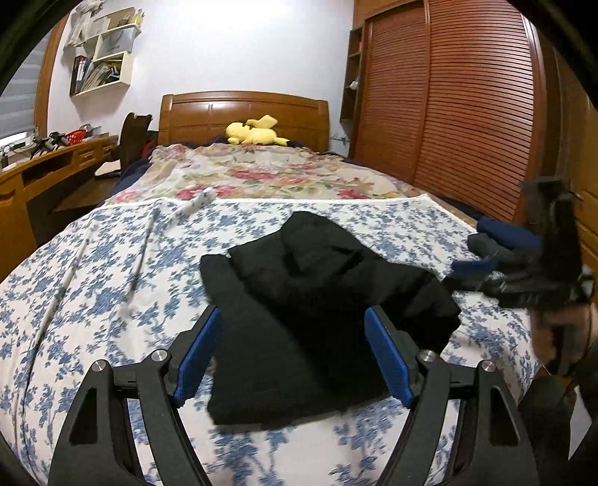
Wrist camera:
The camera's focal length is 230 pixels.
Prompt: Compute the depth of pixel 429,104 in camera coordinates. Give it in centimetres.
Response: Around 84.9 cm.

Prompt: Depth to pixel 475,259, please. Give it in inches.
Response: Around 18.1 in.

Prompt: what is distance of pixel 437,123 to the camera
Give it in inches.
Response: Around 33.1 in.

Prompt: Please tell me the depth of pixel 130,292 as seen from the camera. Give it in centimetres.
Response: Around 25.5 cm.

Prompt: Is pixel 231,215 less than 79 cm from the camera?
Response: Yes.

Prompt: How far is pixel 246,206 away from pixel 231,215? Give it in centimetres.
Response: Around 7.2 cm.

